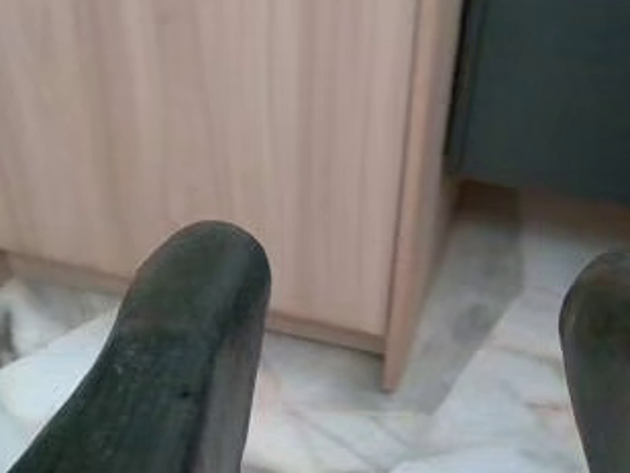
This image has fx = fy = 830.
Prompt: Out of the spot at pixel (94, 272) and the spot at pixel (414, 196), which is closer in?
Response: The spot at pixel (414, 196)

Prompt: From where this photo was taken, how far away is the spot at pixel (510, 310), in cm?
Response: Around 109.2 cm

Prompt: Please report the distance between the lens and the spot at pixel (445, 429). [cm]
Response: Around 93.0 cm

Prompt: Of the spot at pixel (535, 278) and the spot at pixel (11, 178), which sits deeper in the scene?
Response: The spot at pixel (535, 278)

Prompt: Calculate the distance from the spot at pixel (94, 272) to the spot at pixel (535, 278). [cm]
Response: Around 59.7 cm

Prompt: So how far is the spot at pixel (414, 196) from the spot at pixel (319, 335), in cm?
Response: Around 24.6 cm

